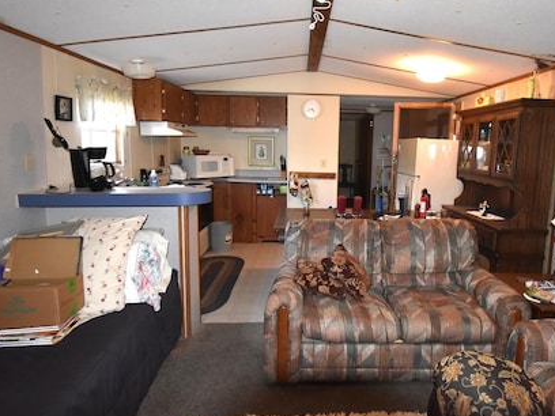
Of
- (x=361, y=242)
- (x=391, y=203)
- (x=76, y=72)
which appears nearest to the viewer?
(x=361, y=242)

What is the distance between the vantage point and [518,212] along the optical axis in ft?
9.41

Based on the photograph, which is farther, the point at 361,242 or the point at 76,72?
the point at 76,72

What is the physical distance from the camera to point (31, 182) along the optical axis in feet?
9.42

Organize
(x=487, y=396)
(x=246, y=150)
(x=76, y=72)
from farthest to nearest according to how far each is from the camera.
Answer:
(x=246, y=150)
(x=76, y=72)
(x=487, y=396)

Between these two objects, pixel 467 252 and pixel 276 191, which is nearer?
pixel 467 252

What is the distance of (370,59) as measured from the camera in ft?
12.5

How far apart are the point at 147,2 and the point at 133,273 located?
5.28 feet

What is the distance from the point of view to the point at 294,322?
2274mm

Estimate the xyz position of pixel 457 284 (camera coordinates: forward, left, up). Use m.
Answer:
(2.69, -1.36, -0.58)

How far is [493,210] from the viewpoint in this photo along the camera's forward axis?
360cm

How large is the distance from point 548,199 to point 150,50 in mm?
3620

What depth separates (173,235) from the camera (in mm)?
2909

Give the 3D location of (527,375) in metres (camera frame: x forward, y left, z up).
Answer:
(1.61, -1.14, -0.76)

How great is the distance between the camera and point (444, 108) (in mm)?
5032

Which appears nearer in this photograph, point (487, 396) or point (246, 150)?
point (487, 396)

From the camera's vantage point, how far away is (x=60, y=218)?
9.75 feet

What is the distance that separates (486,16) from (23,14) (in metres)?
2.77

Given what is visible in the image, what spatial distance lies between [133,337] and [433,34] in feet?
9.26

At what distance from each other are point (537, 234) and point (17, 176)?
12.8ft

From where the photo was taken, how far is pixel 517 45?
8.35 feet

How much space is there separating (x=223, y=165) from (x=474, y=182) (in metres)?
3.57

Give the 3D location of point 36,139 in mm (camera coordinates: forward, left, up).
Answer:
(2898, 1699, 498)
